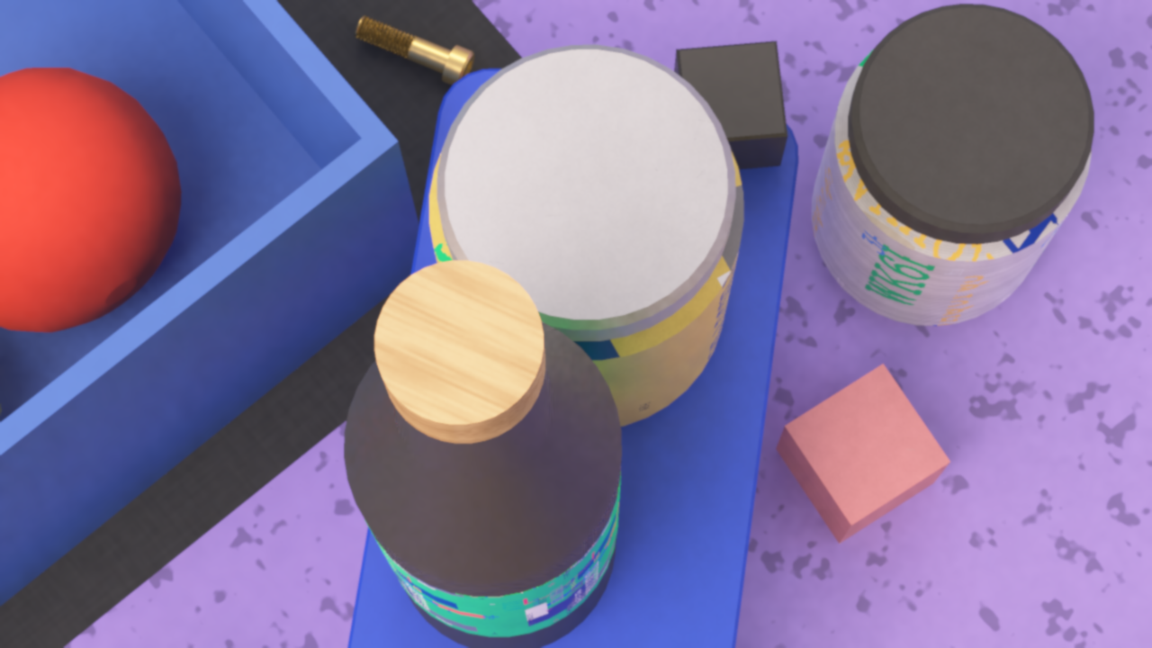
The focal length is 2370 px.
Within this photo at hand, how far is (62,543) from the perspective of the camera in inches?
27.98

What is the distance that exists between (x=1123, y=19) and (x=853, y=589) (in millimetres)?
206

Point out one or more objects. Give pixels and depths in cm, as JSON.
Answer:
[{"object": "cube", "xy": [742, 97], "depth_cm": 64.5}]

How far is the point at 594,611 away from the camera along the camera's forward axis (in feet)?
2.095

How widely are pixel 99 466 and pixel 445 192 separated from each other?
6.91 inches

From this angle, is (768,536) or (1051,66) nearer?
(1051,66)

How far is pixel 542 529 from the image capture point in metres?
0.490

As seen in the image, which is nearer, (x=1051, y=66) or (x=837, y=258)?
(x=1051, y=66)

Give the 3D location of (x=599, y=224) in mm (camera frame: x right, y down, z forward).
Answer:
(6, -23, 552)

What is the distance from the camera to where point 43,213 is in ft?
2.187

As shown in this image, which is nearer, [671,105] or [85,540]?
[671,105]

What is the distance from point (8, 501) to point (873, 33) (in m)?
0.311

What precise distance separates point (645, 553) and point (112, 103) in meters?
0.204

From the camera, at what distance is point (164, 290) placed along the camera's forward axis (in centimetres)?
73.9

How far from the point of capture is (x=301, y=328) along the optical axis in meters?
0.704

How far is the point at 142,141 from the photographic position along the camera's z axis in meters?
0.688

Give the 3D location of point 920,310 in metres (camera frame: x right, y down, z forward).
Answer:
(0.104, -0.004, 0.715)

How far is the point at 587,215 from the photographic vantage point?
21.74 inches
